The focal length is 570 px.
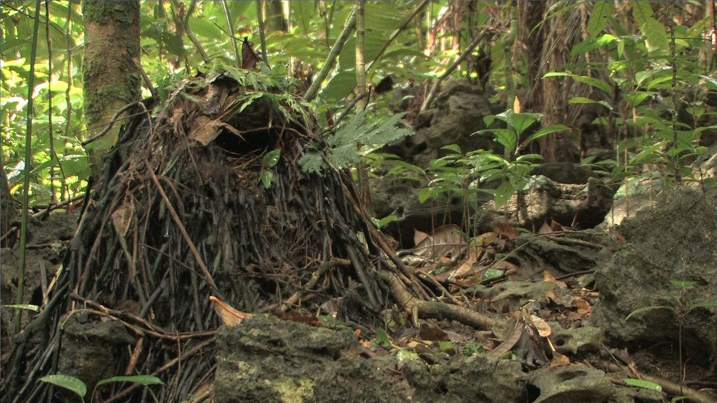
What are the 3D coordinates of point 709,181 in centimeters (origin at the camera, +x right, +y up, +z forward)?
(187, 11, 302)

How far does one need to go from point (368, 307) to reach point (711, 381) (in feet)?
4.00

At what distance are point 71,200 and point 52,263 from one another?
0.64 metres

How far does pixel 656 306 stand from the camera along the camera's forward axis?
1920mm

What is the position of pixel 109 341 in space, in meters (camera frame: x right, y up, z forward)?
(-0.79, -0.44, 1.80)

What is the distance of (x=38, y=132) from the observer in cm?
531

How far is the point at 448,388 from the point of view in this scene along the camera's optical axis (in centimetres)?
174

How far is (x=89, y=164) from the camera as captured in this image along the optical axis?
3.20 metres

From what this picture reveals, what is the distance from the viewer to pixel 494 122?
492cm

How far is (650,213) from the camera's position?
7.51 feet

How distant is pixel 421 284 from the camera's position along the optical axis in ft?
8.63

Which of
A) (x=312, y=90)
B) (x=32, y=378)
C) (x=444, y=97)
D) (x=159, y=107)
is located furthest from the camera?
(x=444, y=97)

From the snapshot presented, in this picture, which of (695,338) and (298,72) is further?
(298,72)

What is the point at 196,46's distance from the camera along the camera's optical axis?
3787 millimetres

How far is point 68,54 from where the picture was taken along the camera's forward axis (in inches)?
168

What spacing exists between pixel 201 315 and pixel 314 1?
465cm

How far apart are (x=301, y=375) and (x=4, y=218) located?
168 centimetres

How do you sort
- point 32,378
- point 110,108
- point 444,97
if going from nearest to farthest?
point 32,378 → point 110,108 → point 444,97

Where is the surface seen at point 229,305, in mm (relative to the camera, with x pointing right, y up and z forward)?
(-444, -356, 1945)

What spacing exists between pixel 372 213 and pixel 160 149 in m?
1.98

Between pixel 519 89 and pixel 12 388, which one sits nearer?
pixel 12 388

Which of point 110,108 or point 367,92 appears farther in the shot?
point 110,108

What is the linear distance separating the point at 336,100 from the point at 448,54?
9.44 ft
